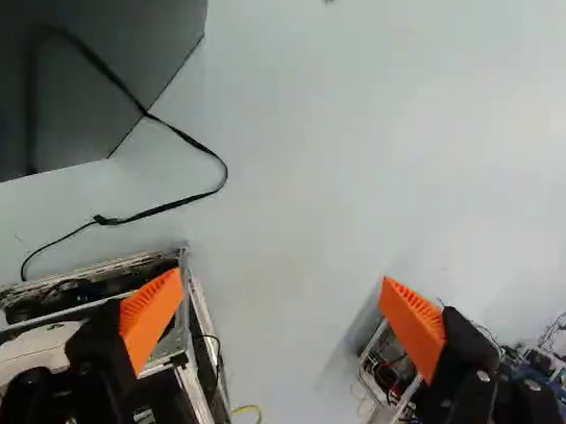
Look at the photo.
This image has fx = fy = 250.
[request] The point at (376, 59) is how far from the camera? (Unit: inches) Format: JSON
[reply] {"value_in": 39.1}
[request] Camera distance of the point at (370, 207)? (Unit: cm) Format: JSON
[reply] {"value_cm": 117.3}
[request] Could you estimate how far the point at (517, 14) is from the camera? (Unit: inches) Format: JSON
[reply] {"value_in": 45.0}
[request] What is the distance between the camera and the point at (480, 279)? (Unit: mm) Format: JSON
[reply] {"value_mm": 1604}
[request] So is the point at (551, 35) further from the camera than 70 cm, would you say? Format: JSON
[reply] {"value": true}
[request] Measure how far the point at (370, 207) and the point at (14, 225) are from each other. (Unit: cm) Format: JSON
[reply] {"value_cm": 128.0}
